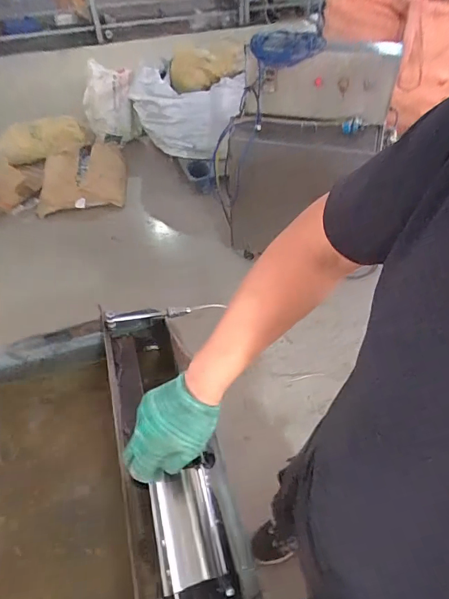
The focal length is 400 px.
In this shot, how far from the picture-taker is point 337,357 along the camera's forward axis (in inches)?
66.92

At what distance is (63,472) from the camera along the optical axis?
2.735 feet

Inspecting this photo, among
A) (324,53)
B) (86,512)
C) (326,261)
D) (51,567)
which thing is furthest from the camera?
(324,53)

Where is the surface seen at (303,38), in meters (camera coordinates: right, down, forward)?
(0.317, -1.043, 1.584)

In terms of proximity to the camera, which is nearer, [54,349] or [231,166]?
[54,349]

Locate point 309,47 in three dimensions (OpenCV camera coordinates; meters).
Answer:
(0.342, -1.010, 1.585)

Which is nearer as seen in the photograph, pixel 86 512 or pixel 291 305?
pixel 291 305

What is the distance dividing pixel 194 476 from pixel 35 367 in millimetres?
520

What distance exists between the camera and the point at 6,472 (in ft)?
2.650

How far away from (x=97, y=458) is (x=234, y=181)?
1.318 meters

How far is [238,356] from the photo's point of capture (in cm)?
48.5

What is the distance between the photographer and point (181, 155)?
2.736 meters

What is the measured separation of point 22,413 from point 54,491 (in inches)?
7.11

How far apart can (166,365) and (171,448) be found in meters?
0.496

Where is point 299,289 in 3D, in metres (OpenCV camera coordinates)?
(0.088, -0.012, 0.461)

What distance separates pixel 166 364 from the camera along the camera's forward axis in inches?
37.92

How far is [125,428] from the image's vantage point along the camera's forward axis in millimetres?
705

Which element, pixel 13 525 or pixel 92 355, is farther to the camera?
pixel 92 355

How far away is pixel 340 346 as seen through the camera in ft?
5.580

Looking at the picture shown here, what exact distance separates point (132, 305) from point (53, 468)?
170.2 centimetres

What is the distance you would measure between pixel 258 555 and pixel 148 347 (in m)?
0.790

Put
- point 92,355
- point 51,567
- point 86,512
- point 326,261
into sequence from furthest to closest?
point 92,355 > point 86,512 > point 51,567 > point 326,261

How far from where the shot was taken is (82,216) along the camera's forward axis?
2729 millimetres
